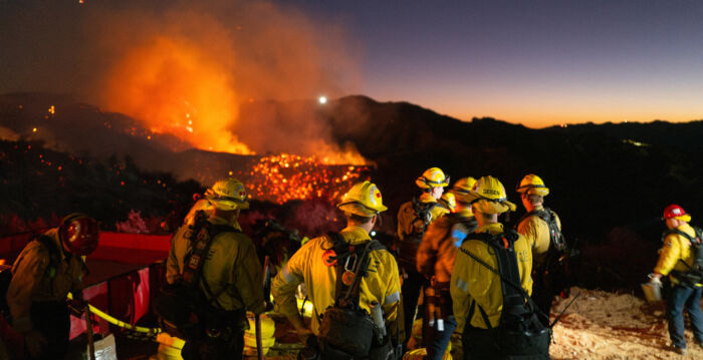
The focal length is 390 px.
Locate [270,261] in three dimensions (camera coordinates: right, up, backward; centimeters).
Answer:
(-91, -92, -436)

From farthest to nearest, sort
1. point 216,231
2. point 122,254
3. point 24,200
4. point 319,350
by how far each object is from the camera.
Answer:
point 24,200, point 122,254, point 216,231, point 319,350

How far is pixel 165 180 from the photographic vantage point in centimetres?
2930

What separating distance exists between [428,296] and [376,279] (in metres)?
1.96

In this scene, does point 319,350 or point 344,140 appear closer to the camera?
point 319,350

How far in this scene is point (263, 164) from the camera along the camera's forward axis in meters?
27.5

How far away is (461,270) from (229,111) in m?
30.2

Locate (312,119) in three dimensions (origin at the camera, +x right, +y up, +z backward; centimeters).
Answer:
(-492, 766, -4900)

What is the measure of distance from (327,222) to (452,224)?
1771 centimetres

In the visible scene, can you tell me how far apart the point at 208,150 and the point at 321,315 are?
96.4ft

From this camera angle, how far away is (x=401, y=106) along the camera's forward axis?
51.2m

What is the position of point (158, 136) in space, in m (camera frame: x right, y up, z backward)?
(-15.00, 3.35, -29.89)

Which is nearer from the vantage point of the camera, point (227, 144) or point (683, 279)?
point (683, 279)

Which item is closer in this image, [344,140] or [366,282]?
[366,282]

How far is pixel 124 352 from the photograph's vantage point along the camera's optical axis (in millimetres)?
5340

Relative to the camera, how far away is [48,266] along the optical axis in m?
3.43

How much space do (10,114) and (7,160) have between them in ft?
31.4

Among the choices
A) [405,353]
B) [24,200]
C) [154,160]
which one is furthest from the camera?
[154,160]

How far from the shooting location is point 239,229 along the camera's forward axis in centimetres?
338

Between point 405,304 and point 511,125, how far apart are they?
42915 millimetres

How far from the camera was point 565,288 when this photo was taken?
4910 millimetres

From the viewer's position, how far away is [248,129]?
36375mm

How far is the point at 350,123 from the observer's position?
5006 cm
